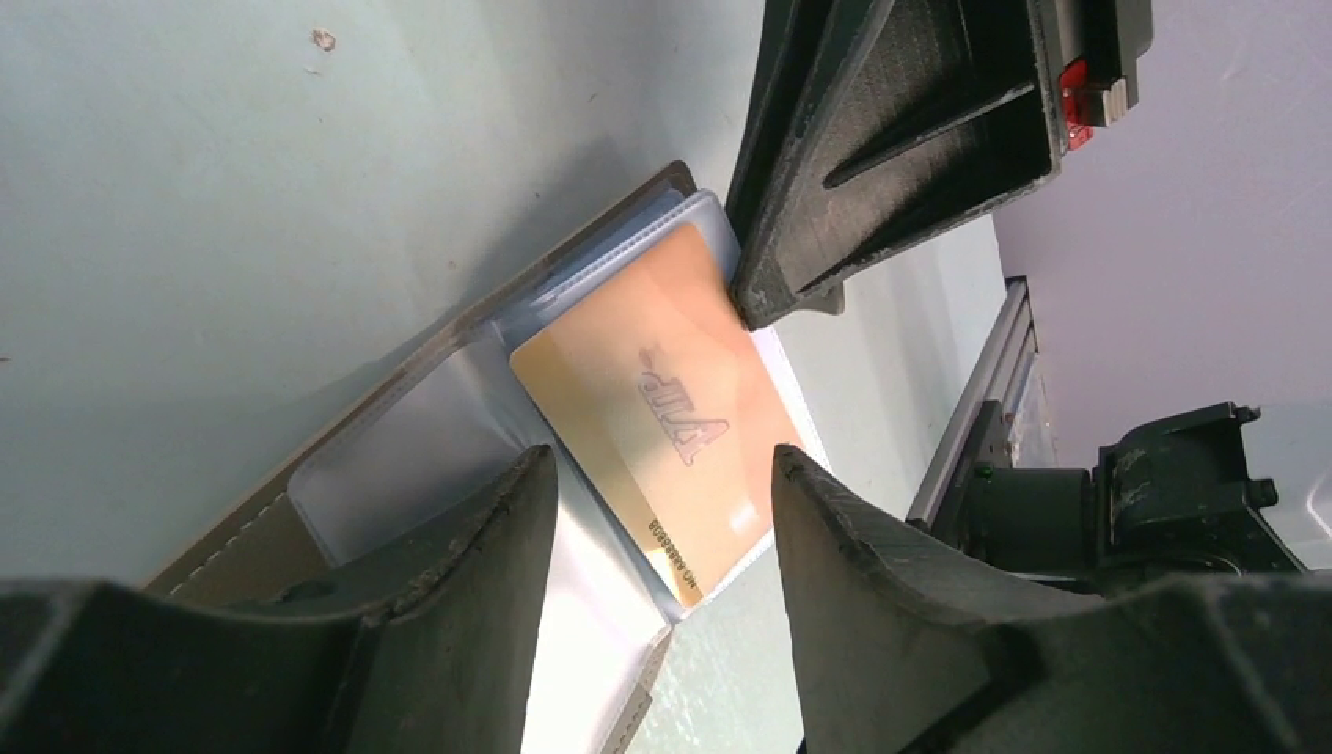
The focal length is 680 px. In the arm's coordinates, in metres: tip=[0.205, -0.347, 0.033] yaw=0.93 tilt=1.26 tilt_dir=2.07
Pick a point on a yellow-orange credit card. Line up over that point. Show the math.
Yellow-orange credit card: at (644, 377)
Spot straight below the gripper: (618, 461)
Gap right in the image ≈ 0.004 m
Gap up in the image ≈ 0.019 m
Image right, in the arm's axes = (cos(yaw), sin(yaw)) = (cos(0.93), sin(0.93)) = (0.598, 0.802)
Image up, in the arm's axes = (-sin(yaw), cos(yaw)) = (-0.802, 0.598)
Move = gap right × image right + gap up × image up = 0.004 × (0.598, 0.802) + 0.019 × (-0.802, 0.598) = (-0.013, 0.015) m
New position = tip + move = (0.205, -0.347) + (-0.013, 0.015) = (0.192, -0.332) m
Distance to move = √((-0.013)² + 0.015²) = 0.01985 m
Already lined up (within 0.02 m)? 0.01985 < 0.02, so yes
